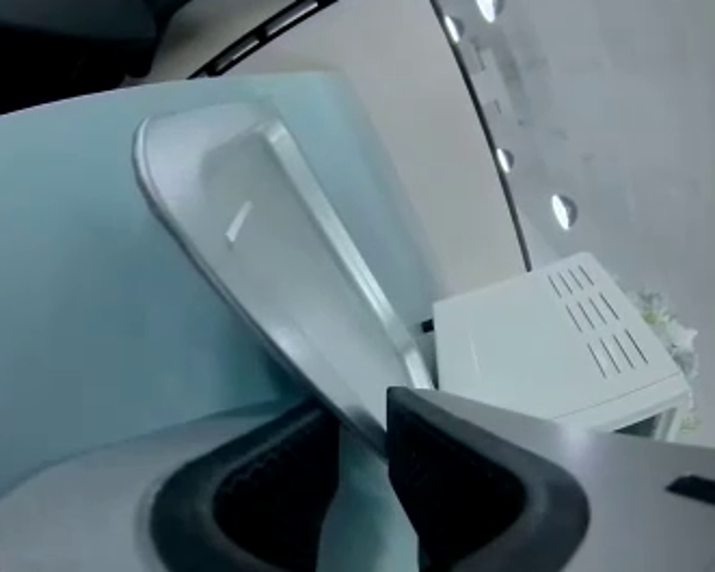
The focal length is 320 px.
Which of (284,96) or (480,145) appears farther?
(480,145)

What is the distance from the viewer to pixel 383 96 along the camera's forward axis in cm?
63.7

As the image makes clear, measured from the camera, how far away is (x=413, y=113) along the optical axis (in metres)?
0.653

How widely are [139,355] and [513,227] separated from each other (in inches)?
33.97

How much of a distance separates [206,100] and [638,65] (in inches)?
169.68

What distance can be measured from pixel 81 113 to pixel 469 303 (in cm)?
47.0

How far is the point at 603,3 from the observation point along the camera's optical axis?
2.113 m

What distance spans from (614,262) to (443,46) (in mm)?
4939

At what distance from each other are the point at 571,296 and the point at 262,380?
0.385 m

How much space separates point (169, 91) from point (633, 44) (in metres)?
4.261

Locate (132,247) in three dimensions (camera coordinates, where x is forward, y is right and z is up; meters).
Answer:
(0.113, -0.089, 0.013)

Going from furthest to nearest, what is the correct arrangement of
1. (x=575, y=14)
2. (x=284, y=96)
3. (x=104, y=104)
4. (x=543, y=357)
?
(x=575, y=14)
(x=543, y=357)
(x=284, y=96)
(x=104, y=104)

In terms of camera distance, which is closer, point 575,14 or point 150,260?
point 150,260

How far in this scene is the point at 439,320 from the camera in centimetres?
46.5

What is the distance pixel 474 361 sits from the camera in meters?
0.382

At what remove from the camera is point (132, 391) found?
0.335 ft

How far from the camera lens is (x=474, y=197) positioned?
2.491ft

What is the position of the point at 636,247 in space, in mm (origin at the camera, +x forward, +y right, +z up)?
(3698, 3876, 397)

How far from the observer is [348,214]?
360 millimetres

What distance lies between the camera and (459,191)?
2.473 ft

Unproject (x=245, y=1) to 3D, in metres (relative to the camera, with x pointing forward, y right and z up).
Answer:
(0.510, -0.246, 0.601)

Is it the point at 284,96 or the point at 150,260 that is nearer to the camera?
the point at 150,260

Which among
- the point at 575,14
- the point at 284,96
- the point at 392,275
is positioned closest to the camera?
the point at 284,96
